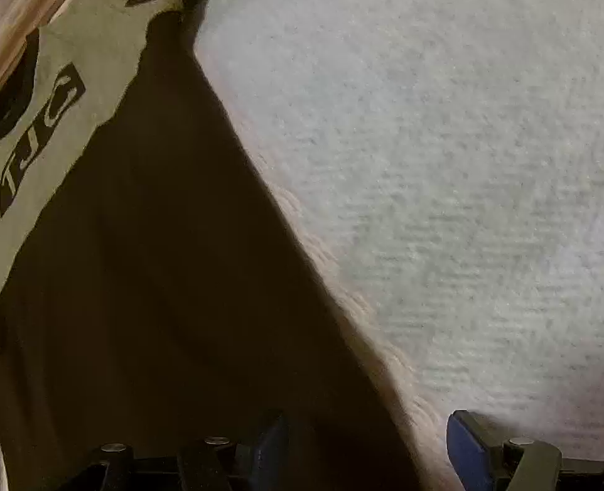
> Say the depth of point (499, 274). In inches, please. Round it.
6 in
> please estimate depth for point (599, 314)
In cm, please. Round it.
13 cm
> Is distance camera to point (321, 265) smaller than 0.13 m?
No
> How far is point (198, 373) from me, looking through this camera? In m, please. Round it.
0.22 m
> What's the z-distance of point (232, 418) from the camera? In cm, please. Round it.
20 cm
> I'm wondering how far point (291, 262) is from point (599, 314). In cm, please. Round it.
13 cm
